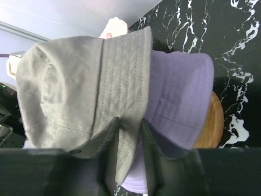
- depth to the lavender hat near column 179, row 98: 14.9cm
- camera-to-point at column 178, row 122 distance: 14.7cm
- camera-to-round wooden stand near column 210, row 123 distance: 23.9cm
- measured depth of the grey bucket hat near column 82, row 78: 14.3cm
